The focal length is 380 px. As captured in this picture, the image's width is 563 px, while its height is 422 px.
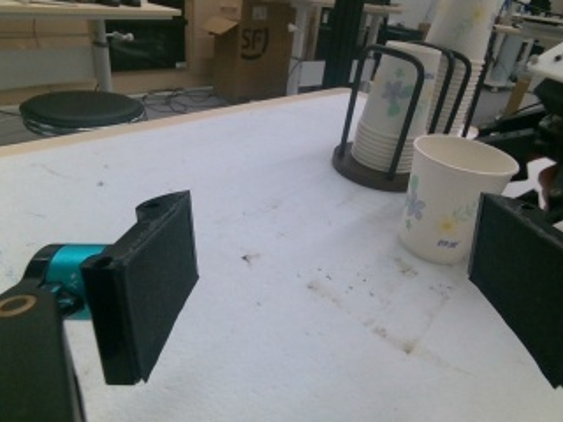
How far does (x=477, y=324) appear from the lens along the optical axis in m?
0.235

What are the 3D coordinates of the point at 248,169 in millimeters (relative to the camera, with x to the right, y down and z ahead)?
(-32, -42, 388)

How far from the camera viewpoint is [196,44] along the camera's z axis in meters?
2.847

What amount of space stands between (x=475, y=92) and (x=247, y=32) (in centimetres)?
239.8

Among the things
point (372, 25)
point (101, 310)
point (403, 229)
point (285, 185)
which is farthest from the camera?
point (372, 25)

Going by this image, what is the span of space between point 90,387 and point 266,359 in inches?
3.25

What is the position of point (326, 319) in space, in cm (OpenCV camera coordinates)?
(2.7, 6.5, 22.8)

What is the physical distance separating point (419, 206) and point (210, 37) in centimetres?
298.4

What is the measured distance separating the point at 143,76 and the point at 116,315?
293.5 centimetres

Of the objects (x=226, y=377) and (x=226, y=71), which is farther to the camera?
(x=226, y=71)

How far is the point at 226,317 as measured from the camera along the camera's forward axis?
0.727 feet

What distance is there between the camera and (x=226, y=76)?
9.016 ft

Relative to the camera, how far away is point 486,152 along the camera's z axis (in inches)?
11.09

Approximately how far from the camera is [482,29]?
0.387 meters

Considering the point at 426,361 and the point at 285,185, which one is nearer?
the point at 426,361

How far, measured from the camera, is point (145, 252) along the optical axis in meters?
0.075

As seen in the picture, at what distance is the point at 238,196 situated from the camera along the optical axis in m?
0.342

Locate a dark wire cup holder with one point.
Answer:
(366,167)
